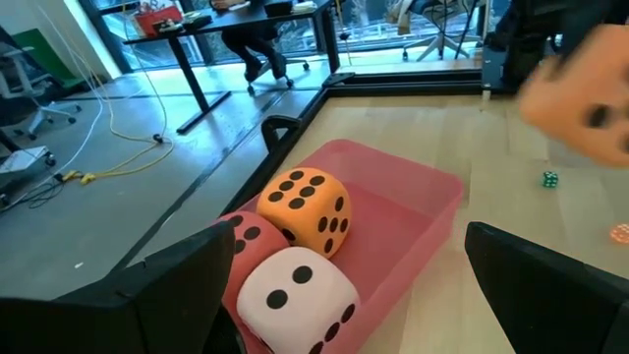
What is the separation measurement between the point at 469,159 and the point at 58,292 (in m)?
1.976

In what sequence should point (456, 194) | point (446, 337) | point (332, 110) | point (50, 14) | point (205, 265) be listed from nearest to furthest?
point (205, 265)
point (446, 337)
point (456, 194)
point (332, 110)
point (50, 14)

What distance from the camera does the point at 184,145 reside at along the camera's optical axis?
2539 mm

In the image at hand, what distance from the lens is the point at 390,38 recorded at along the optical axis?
2888 millimetres

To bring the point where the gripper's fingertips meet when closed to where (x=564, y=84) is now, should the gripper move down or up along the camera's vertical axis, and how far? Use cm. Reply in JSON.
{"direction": "up", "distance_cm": 8.7}

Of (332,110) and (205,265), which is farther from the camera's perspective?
(332,110)

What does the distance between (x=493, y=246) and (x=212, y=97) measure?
10.870 ft

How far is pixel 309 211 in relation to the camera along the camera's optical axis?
0.314 metres

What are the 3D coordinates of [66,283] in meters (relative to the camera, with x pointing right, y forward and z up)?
(-1.288, 1.614, -0.530)

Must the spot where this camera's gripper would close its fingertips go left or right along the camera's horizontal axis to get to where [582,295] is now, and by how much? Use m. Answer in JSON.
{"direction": "right", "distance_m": 0.044}

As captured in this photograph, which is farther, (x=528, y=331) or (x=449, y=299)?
(x=449, y=299)

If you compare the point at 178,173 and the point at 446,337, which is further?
the point at 178,173

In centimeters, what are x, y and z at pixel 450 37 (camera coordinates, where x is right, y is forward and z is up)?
(107.6, 255.3, 115.1)

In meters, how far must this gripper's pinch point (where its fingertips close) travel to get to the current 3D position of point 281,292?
0.159

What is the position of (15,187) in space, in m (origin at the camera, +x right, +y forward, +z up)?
(-2.414, 2.516, -0.056)

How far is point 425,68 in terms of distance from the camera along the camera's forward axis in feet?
2.286

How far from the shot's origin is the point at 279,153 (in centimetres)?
54.3

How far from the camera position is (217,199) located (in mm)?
1896

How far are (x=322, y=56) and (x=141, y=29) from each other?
5.643 ft

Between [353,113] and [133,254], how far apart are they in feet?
5.161

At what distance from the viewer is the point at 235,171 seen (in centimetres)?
208.5

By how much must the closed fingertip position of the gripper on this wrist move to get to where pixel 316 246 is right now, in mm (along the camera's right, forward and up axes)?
(-11, 214, -48)

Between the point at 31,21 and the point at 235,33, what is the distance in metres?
2.479

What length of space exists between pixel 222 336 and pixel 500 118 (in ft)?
1.668

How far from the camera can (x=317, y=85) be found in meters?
2.872

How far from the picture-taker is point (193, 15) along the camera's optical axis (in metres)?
2.242

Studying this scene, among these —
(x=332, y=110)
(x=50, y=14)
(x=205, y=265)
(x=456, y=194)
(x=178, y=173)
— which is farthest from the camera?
(x=50, y=14)
